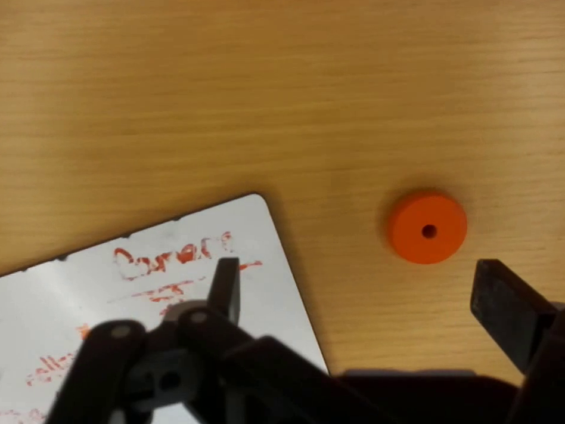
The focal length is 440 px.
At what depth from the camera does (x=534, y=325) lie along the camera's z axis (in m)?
0.125

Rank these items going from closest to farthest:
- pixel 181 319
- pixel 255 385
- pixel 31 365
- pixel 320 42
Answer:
pixel 255 385
pixel 181 319
pixel 320 42
pixel 31 365

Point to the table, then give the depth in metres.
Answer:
[130,116], 0.202 metres

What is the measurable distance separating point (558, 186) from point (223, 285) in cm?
17.5

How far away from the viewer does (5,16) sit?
0.188 metres

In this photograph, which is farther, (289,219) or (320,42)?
(289,219)

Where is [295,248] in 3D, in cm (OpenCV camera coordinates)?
(0.7, 1.9, 22.4)

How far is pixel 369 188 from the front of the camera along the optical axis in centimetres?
21.4

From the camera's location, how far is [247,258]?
0.221 metres

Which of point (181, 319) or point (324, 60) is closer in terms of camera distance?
point (181, 319)

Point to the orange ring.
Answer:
(427, 227)

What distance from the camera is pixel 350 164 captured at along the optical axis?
210 mm

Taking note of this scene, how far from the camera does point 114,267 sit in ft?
0.729

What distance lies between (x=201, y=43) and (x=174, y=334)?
0.437 ft

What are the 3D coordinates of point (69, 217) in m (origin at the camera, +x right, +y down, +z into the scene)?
(-0.107, 0.003, 0.217)

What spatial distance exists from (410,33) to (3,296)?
0.786 ft

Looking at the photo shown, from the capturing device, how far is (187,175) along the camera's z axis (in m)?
0.211

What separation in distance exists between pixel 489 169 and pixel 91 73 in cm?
19.0

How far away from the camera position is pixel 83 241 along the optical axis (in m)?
0.222
